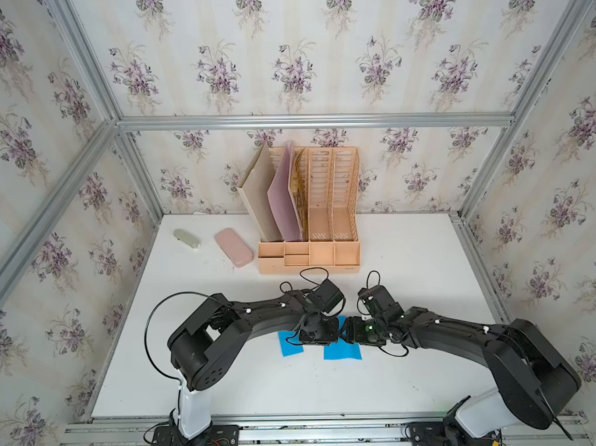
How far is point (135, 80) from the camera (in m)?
0.887
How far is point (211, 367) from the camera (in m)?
0.477
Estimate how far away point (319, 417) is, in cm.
79.9
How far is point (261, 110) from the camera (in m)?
0.978
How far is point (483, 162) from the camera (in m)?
1.102
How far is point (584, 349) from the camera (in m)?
0.777
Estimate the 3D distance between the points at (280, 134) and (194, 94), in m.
0.277
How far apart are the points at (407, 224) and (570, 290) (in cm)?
52.4
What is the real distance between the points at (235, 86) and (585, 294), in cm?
106.3
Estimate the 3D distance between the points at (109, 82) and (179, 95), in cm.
18.3
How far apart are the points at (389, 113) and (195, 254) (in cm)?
78.6
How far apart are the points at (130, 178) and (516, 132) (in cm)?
124.9
